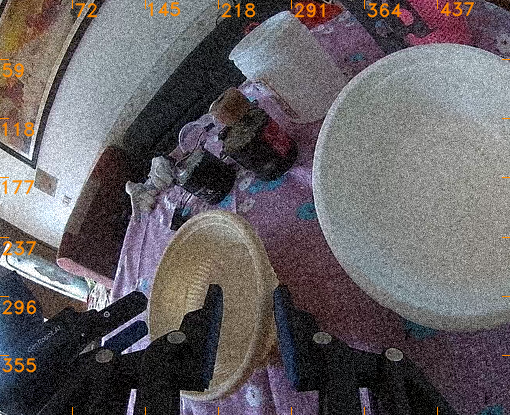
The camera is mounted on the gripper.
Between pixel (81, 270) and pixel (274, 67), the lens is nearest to pixel (274, 67).
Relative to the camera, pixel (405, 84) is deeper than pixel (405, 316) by 1.8 inches.
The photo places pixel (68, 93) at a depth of 48.5 inches.
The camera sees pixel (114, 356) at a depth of 2.3 inches.
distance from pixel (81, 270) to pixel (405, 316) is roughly 58.9 inches
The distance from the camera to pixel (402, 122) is 5.1 inches.
